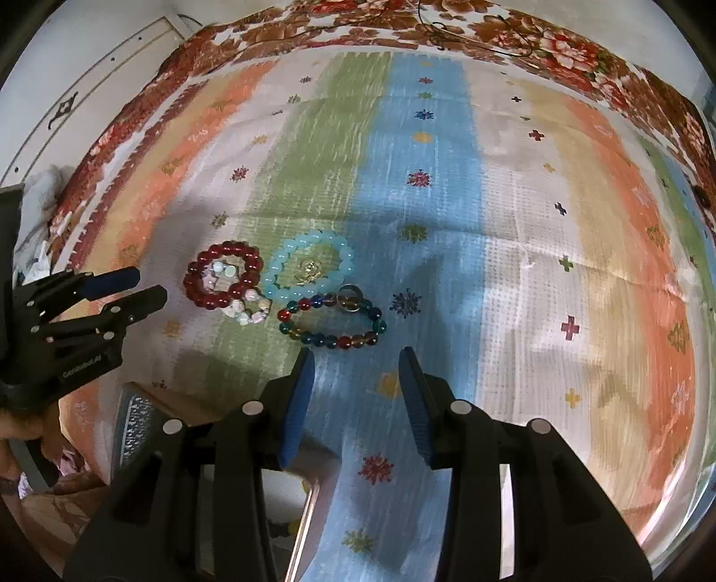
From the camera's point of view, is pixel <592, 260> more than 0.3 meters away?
no

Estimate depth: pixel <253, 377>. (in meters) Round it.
0.19 meters

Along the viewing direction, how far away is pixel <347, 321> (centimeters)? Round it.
20 centimeters

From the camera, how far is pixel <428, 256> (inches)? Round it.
8 inches

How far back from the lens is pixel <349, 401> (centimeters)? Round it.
17 centimeters

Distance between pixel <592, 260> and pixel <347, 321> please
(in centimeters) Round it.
24 centimeters

